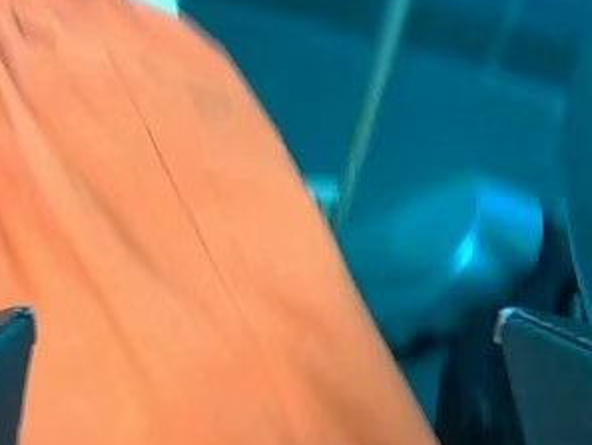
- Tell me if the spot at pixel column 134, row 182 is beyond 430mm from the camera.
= No
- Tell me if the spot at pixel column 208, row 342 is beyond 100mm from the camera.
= Yes
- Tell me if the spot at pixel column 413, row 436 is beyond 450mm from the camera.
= No
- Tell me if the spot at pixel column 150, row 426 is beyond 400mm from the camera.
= No
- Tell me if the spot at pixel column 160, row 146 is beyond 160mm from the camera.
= Yes
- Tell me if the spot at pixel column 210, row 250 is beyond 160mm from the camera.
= Yes
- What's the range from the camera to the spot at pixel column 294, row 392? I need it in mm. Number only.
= 211
